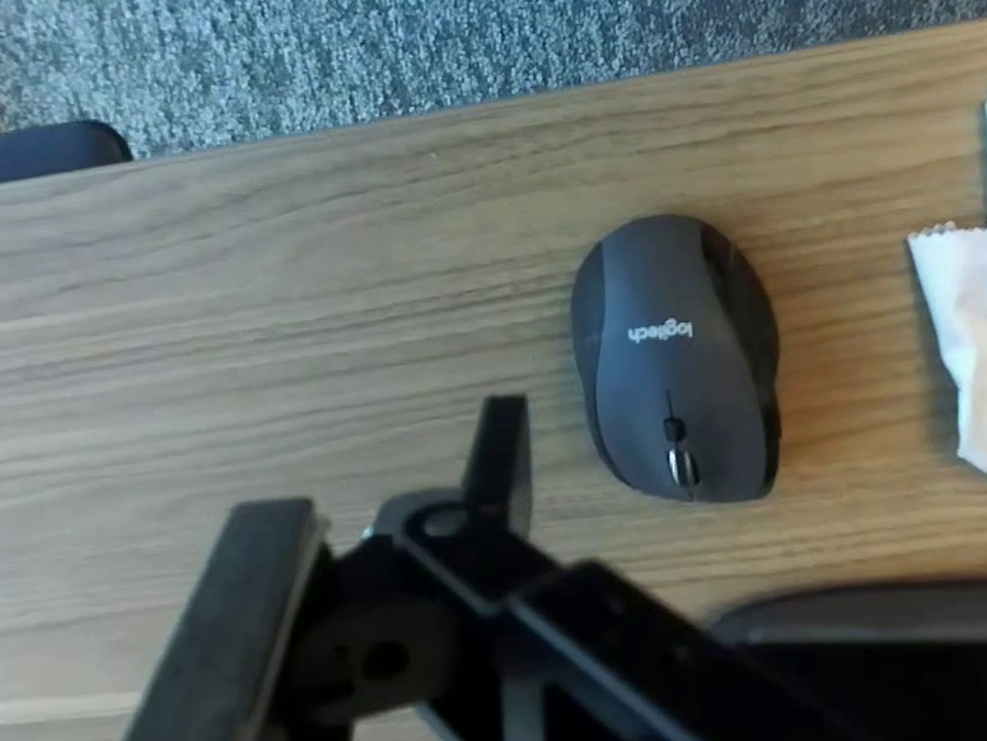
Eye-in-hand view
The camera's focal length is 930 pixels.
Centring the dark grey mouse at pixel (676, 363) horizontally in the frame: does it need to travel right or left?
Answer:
left
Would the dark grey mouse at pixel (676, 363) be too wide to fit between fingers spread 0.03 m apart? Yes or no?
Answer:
yes
